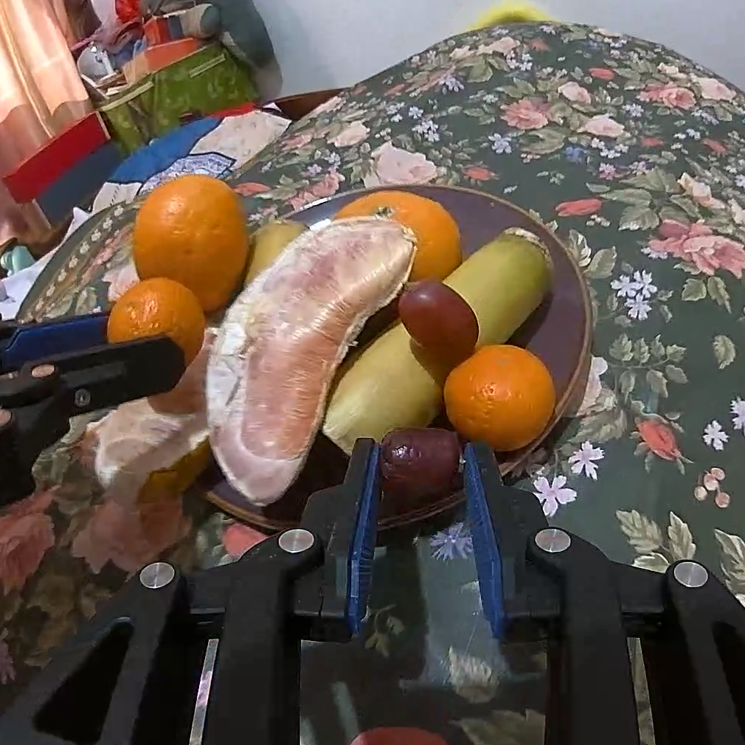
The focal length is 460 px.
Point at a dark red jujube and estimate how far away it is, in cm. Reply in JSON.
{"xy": [422, 462], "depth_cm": 11.8}
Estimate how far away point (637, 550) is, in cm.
11.9
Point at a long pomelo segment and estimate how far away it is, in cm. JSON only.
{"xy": [299, 357], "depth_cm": 13.5}
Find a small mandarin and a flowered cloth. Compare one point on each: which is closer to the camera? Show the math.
Small mandarin: at (499, 396), depth ≈ 12.9 cm
Flowered cloth: at (726, 268), depth ≈ 19.4 cm
Depths: 12.9 < 19.4
Closer to the camera: small mandarin
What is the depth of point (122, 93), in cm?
116.0
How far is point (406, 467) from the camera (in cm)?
11.8
